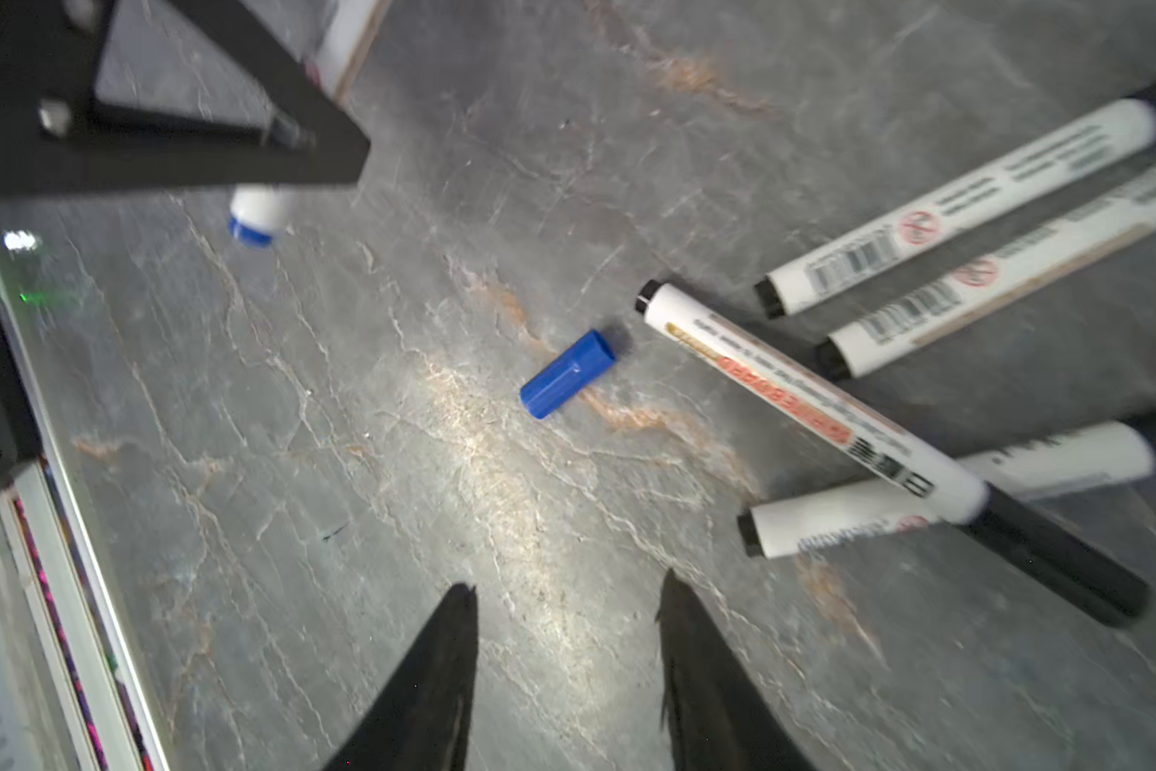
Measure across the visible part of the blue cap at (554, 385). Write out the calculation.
True size ≈ 3.6 cm
Endpoints: (526, 409), (606, 343)
Size in pixels = √((606 − 526)² + (409 − 343)²) = 104 px
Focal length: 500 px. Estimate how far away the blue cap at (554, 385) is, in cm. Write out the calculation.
Distance = focal length × true size ÷ size in pixels = 500 × 3.6 ÷ 104 = 17.3 cm
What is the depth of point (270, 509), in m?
0.221
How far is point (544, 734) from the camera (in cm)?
18.3
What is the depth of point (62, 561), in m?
0.260
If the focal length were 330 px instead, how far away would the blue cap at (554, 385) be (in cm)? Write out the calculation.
Distance = focal length × true size ÷ size in pixels = 330 × 3.6 ÷ 104 = 11.4 cm
